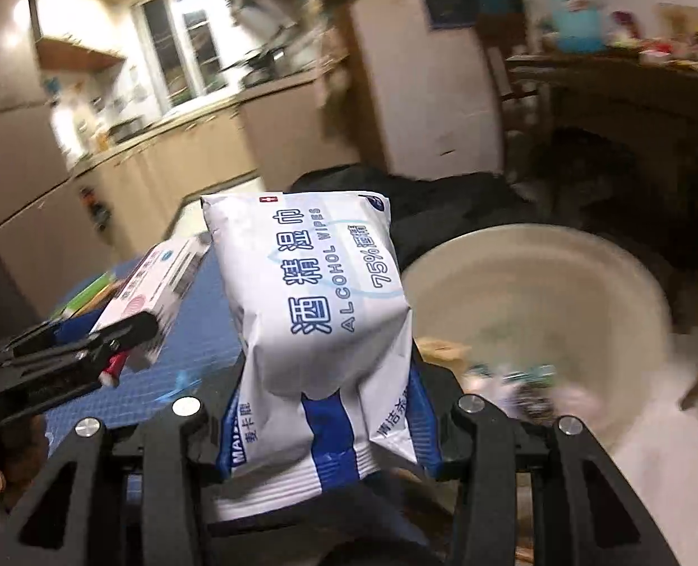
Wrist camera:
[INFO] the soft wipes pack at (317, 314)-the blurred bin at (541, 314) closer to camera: The soft wipes pack.
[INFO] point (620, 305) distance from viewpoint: 248 mm.
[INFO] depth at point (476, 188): 1316 mm.
